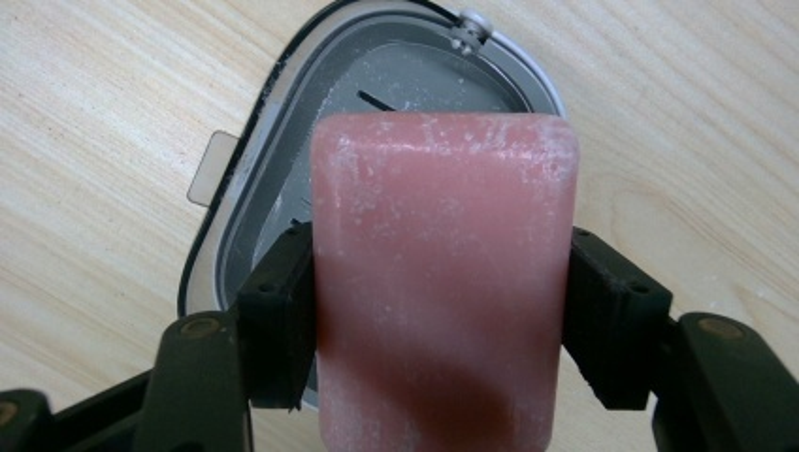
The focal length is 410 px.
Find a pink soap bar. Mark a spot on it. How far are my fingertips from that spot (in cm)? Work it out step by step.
Where the fingertips would meet: pixel (430, 257), depth ≈ 11.2 cm
Pink soap bar: pixel (445, 187), depth ≈ 7.4 cm
Forward = object depth - fingertip depth = 7.4 - 11.2 = -3.8 cm
Right of the fingertips ≈ 0.0 cm
Down from the fingertips ≈ -1.5 cm
Straight-line distance = √(forward² + right² + down²) = √((-3.8)² + 0.0² + (-1.5)²) = 4.1 cm
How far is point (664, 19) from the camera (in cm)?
14.9
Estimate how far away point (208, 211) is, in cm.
17.2
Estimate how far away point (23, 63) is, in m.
0.158
